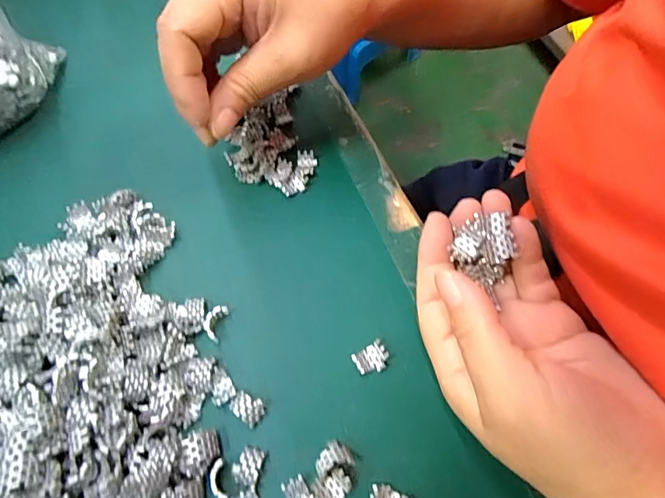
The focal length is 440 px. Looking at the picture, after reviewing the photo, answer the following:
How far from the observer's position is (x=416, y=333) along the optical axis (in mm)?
224

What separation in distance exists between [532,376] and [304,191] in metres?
0.16

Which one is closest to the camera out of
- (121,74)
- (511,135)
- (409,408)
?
(409,408)

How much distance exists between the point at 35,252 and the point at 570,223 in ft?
0.89

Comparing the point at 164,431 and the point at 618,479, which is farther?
the point at 164,431

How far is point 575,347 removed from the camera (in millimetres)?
189

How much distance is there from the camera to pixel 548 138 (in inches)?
8.05

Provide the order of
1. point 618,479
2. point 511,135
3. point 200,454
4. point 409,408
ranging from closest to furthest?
point 618,479 < point 200,454 < point 409,408 < point 511,135

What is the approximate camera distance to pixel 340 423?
204 mm

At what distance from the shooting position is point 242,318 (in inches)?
9.08

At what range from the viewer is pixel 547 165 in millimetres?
206

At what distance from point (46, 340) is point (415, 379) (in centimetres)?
17.0

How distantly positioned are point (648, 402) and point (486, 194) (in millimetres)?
104

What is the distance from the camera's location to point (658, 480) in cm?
14.5

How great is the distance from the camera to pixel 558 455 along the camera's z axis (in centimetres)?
14.6

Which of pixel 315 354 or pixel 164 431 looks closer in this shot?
pixel 164 431

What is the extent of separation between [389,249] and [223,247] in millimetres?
95

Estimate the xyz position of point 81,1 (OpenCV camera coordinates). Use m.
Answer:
(-0.205, -0.202, 0.358)

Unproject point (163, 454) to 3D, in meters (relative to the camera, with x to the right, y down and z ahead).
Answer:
(-0.071, 0.086, 0.184)

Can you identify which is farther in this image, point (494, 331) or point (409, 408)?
point (409, 408)

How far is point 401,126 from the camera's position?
1196mm

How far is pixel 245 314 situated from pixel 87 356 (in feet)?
0.24

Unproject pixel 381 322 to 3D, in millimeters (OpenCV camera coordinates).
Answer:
(25, 38, 228)
